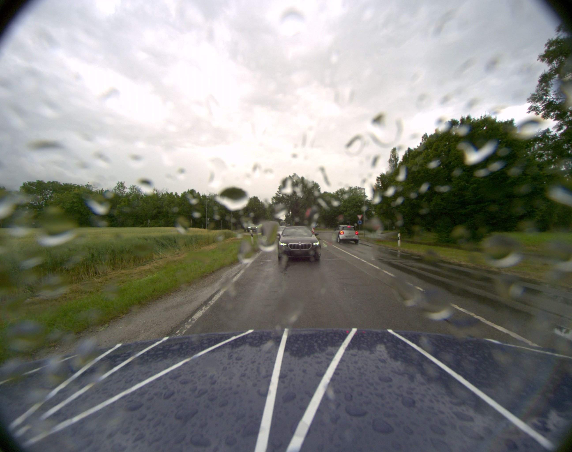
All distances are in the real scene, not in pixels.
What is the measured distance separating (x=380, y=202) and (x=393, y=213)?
2720 mm

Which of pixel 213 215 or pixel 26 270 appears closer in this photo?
pixel 26 270

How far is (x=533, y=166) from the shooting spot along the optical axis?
1297 cm

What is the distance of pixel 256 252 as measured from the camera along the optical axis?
1189cm

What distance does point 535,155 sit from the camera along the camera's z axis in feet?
33.0

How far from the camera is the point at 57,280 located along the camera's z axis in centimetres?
583

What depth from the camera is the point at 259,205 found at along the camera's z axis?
209ft

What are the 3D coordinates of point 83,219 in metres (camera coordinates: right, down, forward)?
(-61.13, -2.79, 60.37)

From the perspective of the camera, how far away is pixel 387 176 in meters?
24.8

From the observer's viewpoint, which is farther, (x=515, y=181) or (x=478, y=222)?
(x=478, y=222)

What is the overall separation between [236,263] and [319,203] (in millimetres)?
36494

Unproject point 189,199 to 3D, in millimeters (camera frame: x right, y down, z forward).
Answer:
(-27866, -8143, 57041)

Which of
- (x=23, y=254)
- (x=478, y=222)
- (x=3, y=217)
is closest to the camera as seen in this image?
(x=23, y=254)

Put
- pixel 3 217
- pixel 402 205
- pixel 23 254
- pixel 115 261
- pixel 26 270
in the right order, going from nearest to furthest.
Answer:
pixel 26 270, pixel 23 254, pixel 115 261, pixel 402 205, pixel 3 217

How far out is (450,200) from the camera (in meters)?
15.4

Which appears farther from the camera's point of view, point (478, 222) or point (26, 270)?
point (478, 222)

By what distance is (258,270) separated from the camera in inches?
293

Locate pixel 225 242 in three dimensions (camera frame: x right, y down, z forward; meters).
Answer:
(-5.55, 1.27, 18.08)

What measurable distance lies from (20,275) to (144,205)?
61.9 m

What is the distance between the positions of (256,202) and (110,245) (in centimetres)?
5723

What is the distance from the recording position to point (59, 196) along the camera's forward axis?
66.8m

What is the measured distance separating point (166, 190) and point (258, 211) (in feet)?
132

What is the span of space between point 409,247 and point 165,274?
49.2 feet
